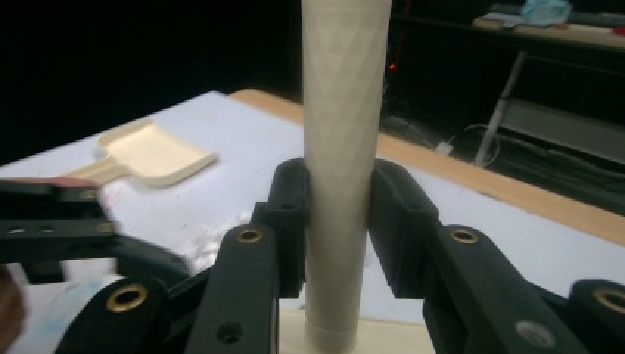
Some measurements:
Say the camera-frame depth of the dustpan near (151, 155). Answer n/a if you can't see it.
46.9cm
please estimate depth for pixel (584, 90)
128.9cm
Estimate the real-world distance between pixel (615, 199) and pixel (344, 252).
179.1cm
